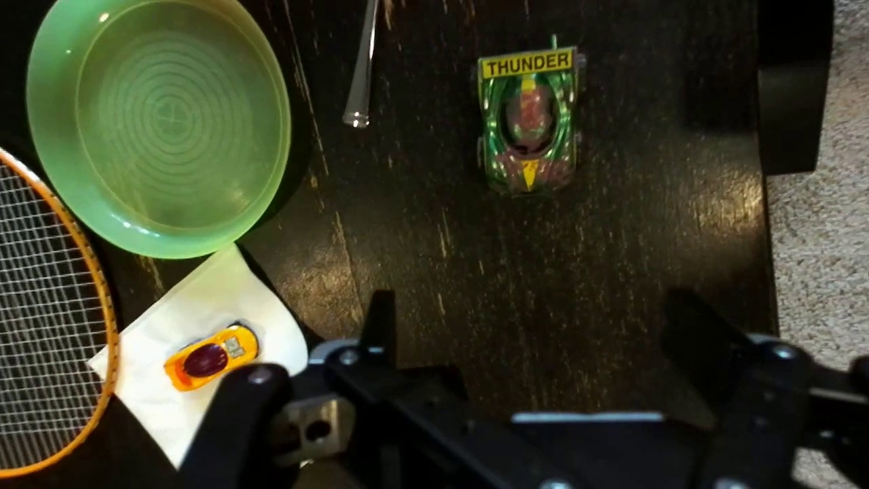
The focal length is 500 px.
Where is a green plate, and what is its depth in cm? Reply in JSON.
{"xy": [51, 130], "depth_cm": 34.6}
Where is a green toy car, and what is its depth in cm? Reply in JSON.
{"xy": [529, 130], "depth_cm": 26.5}
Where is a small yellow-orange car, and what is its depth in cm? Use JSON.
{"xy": [210, 357], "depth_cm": 36.4}
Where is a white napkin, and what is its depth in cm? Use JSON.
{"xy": [271, 332], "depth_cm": 36.7}
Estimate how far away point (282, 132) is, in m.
0.33
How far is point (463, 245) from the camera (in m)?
0.33
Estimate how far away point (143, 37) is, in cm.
33.6
